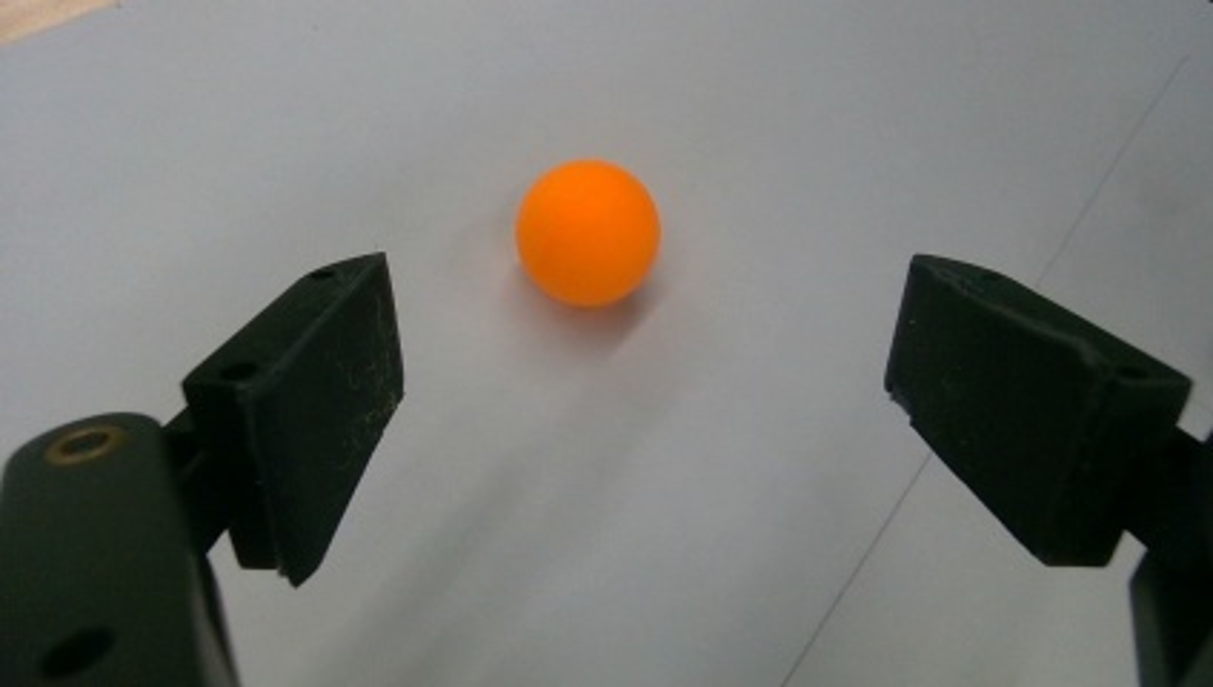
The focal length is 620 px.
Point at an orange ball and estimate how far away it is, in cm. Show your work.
Location: (587, 233)
Endpoints: (516, 233), (659, 233)
Size in the image = 659 - 516 = 143 px
Real size: about 3.8 cm
Distance = focal length * real size / size in the image = 620 * 3.8 / 143 = 16.5 cm
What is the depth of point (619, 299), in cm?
18.9
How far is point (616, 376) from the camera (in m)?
0.177
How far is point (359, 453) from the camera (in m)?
0.088
